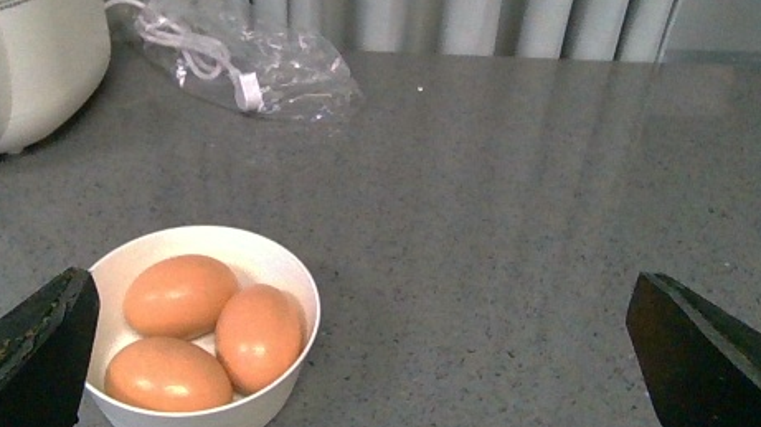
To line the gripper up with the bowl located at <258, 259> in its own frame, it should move 29 millimeters to the left and 157 millimeters down.
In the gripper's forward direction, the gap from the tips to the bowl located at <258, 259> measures 194 millimeters.
